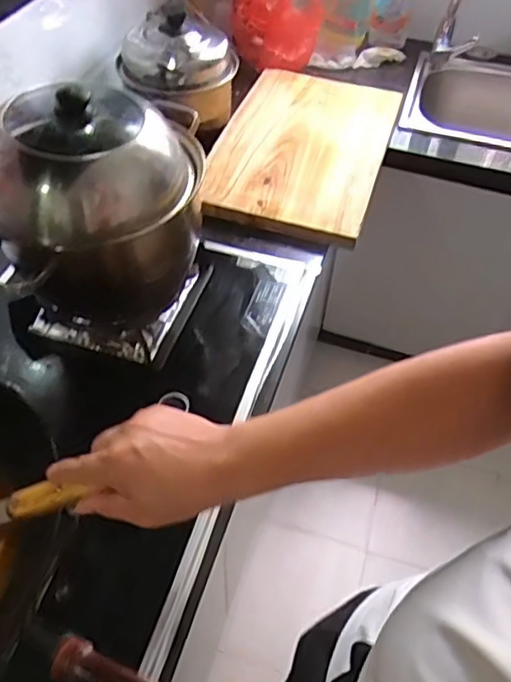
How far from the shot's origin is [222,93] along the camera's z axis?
3.583 ft

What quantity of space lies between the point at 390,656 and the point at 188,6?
1.317 metres

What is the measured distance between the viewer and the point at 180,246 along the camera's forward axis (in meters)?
0.750

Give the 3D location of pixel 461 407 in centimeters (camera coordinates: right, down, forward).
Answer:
(15.6, 5.0, 44.8)

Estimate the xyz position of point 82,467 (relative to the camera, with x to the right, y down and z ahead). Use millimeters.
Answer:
(-131, 95, 459)

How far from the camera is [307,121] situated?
45.57 inches

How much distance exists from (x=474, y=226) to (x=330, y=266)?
1.348 feet

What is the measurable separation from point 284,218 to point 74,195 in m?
0.465

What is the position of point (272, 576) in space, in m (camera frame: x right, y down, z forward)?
(0.039, 0.534, 1.383)

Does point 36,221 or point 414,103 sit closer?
point 36,221

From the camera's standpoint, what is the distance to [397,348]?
1.850 meters

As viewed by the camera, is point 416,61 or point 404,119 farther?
point 416,61

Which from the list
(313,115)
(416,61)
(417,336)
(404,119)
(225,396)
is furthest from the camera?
(417,336)

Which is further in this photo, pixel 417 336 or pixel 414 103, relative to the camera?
pixel 417 336

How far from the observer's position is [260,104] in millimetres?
1251

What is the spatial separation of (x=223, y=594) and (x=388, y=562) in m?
0.413

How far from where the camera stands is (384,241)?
1512 millimetres

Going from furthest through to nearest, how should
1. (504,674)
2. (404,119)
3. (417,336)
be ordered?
(417,336) > (404,119) > (504,674)

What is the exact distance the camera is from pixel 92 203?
25.98 inches

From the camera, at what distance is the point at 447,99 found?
4.758ft

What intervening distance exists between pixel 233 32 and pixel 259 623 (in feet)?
4.367

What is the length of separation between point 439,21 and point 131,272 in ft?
4.439

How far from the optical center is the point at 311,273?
97.7cm
